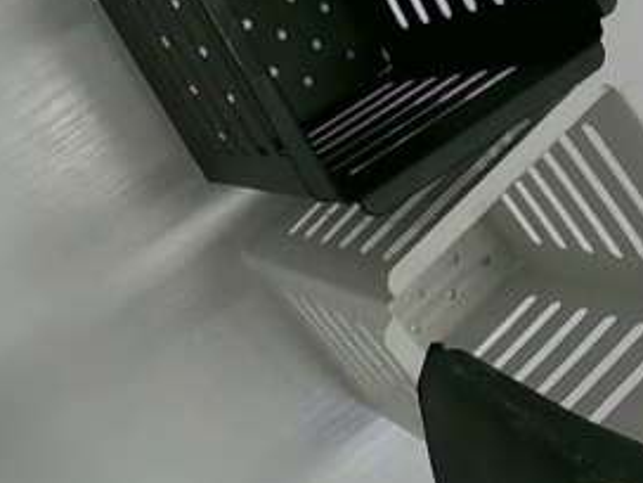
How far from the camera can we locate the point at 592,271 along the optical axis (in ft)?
0.957

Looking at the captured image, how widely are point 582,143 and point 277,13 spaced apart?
0.105 m

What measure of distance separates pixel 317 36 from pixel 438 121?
9.2 centimetres

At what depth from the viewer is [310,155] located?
0.194 meters

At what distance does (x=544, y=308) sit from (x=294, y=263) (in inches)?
3.66

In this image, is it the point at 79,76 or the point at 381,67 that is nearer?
the point at 79,76

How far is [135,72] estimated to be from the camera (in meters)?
0.284

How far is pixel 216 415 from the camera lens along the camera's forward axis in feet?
0.996

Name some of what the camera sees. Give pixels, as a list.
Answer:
- containers [244,39]

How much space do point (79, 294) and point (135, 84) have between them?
0.223 feet

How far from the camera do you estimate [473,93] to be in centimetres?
23.1

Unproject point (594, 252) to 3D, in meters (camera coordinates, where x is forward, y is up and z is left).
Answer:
(0.282, -0.003, -0.078)

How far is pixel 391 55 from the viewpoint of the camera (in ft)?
1.012

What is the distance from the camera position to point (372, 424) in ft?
1.066

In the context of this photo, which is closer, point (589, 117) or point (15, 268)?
point (589, 117)

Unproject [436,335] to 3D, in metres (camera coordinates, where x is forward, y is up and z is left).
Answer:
(0.330, -0.033, -0.039)

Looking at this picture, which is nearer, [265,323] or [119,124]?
[119,124]

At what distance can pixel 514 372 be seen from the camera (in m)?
0.294
